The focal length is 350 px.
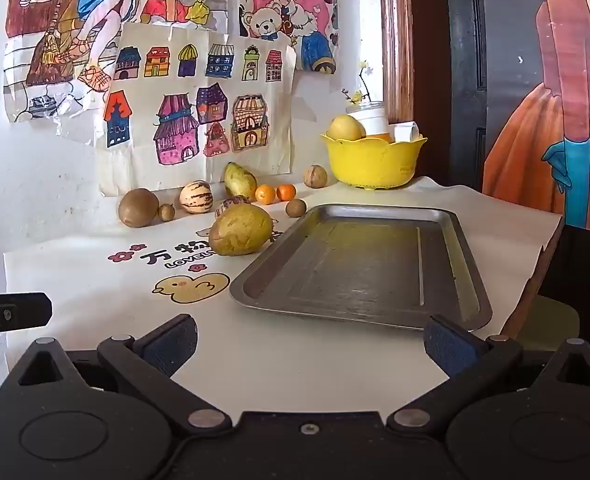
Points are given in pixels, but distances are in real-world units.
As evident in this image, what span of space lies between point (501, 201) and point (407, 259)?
353 mm

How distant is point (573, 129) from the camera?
0.607m

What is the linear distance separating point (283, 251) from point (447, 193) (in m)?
0.405

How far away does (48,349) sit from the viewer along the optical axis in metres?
0.070

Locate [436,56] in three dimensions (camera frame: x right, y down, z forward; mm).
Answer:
(339, -446, 717)

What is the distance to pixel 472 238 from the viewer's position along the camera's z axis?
39.0cm

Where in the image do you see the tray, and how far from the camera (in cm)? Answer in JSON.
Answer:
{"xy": [353, 265], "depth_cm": 34.2}

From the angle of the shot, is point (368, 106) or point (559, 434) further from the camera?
point (368, 106)

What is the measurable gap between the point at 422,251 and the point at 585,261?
2.177ft

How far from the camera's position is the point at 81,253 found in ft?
1.239

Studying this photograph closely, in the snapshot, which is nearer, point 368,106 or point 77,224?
point 77,224

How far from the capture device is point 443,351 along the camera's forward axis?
0.108 metres

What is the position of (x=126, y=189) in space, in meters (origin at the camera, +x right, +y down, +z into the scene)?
(-0.251, -0.073, 0.475)

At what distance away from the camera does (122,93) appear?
428 millimetres

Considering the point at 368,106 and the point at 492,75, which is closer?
the point at 368,106

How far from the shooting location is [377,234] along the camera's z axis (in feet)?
1.382

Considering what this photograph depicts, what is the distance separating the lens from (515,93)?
684mm

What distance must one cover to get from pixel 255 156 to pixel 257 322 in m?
0.426
